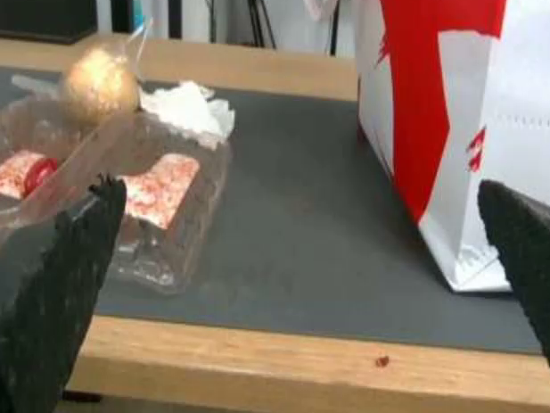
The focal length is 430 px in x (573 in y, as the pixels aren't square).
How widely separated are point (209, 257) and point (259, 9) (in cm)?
268.8

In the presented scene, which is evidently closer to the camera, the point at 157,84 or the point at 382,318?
the point at 382,318

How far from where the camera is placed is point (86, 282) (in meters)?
0.103

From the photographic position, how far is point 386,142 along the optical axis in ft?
1.246

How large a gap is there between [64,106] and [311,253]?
31.1 cm

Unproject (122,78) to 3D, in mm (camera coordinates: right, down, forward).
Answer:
(-173, -109, 490)

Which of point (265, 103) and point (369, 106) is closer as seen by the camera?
point (369, 106)

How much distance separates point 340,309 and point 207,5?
1777 millimetres

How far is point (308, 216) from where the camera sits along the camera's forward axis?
1.267 feet

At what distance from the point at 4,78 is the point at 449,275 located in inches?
23.23

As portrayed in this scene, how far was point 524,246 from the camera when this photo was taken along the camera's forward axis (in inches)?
4.16

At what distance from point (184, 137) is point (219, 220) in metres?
0.114

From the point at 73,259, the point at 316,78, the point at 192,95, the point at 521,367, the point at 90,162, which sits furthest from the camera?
the point at 316,78

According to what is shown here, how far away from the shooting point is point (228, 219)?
374 millimetres

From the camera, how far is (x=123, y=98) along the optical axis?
0.489 metres

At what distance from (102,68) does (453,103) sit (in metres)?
0.370

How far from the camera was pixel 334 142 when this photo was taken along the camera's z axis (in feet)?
1.692

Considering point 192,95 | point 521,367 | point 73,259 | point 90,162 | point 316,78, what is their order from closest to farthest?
point 73,259 → point 521,367 → point 90,162 → point 192,95 → point 316,78

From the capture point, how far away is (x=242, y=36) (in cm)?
293.7

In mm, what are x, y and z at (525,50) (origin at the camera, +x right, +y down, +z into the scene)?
(153, -72, 263)

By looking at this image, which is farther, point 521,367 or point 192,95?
point 192,95

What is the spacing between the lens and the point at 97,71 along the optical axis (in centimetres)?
47.6

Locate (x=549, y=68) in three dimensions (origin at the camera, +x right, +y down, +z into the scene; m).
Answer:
(0.170, -0.064, 0.266)
